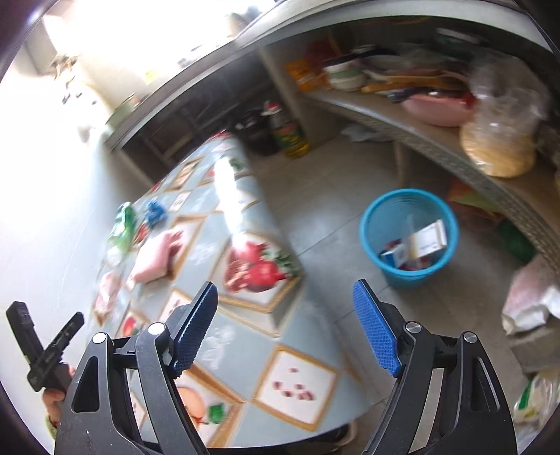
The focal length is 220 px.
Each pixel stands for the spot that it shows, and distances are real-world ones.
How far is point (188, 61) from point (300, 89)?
94.3cm

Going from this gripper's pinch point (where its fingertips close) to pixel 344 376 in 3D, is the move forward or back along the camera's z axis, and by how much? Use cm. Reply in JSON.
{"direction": "forward", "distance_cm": 3.6}

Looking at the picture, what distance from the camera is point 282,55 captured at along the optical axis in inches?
30.09

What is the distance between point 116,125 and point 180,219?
1088mm

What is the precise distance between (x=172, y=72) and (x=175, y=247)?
1.56 m

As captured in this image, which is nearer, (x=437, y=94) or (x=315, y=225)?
(x=437, y=94)

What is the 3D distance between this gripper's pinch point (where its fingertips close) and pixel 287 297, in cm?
9.8

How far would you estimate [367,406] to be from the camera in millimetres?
148

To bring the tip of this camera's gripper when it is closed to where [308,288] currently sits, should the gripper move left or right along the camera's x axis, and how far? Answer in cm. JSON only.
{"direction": "right", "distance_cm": 2.5}

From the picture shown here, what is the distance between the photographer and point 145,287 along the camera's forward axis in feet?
1.10

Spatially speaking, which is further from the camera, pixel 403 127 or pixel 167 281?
pixel 403 127

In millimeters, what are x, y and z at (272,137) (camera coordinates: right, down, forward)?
(-83, -550, 1198)

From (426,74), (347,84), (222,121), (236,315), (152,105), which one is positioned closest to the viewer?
(236,315)

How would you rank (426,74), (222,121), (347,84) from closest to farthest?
(426,74) → (347,84) → (222,121)

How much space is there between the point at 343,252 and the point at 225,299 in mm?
571

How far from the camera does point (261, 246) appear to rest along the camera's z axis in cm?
27.5

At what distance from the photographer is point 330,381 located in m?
0.15

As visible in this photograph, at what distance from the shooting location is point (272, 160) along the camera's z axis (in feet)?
4.30

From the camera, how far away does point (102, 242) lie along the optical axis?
61.2cm

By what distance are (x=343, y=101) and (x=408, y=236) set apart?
0.50 m

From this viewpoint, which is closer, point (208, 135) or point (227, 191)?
point (227, 191)

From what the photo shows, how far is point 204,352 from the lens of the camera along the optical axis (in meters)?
0.20

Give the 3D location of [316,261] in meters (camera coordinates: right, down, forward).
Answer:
(0.108, 0.112, 0.764)

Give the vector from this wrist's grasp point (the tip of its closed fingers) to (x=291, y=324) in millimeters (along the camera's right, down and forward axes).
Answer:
(3, 55, 66)

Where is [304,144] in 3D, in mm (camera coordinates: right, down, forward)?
(101, -483, 1144)

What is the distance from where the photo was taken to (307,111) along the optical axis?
1.00 m

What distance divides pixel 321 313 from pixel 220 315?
115 mm
